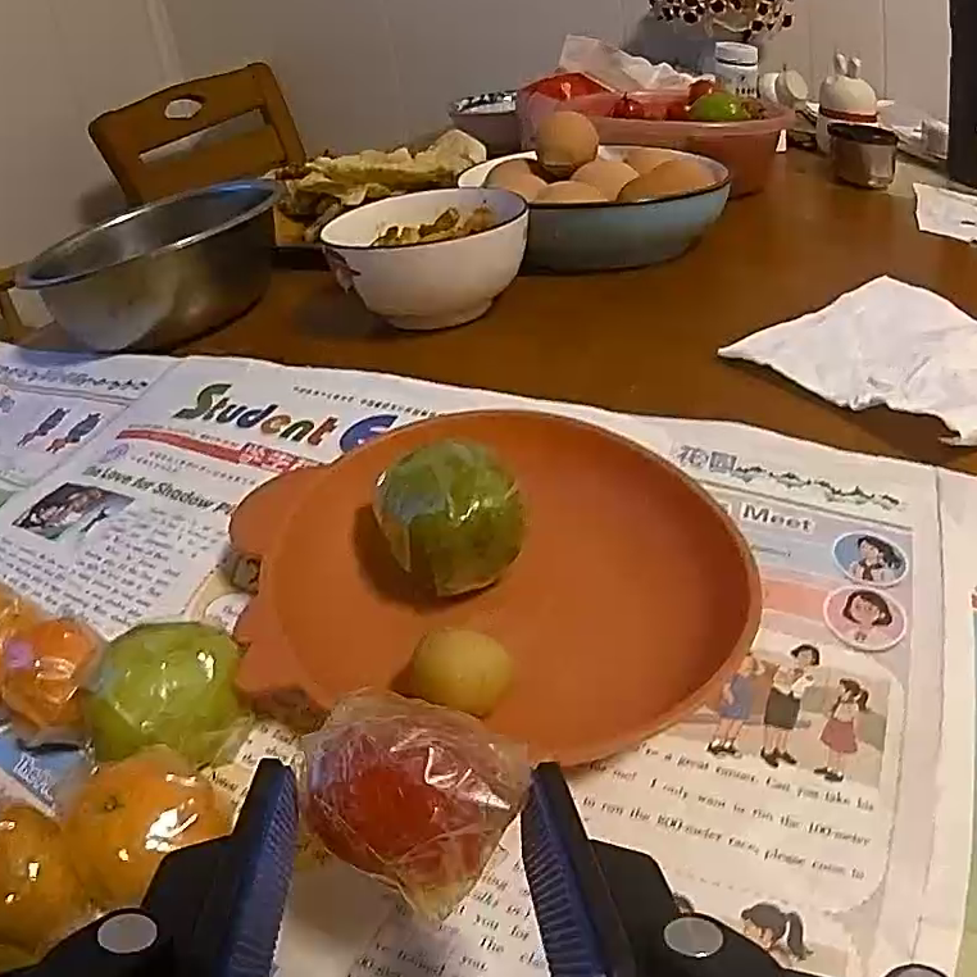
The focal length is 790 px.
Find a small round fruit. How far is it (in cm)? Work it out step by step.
Position in the image: (463, 668)
Edges: (415, 654), (509, 684)
Apparent span = √((509 − 415)² + (684 − 654)²) = 99 px
Real span ≈ 2.5 cm
Depth = focal length × real span / apparent span = 790 × 2.5 / 99 = 19.9 cm
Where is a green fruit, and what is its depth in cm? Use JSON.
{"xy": [157, 686], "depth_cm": 19.2}
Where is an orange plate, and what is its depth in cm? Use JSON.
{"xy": [626, 610], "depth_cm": 22.6}
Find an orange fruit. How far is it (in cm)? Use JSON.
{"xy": [135, 808], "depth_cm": 16.4}
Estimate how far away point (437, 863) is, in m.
0.114
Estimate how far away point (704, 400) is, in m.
0.317
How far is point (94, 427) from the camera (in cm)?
39.8
